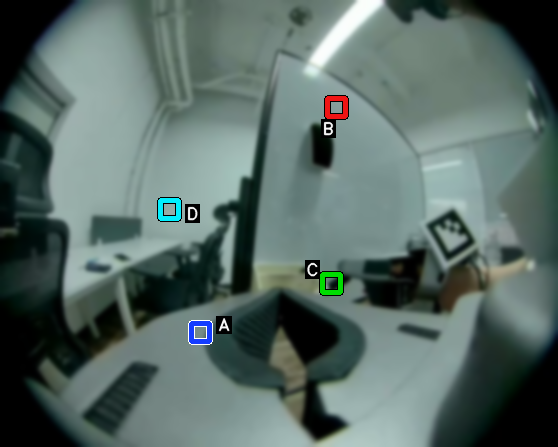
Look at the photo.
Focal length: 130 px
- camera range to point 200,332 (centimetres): 3.6
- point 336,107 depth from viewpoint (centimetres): 34.3
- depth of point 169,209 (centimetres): 155.8
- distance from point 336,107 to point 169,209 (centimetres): 214.5
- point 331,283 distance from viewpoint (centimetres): 20.1
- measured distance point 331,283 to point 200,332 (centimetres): 21.1
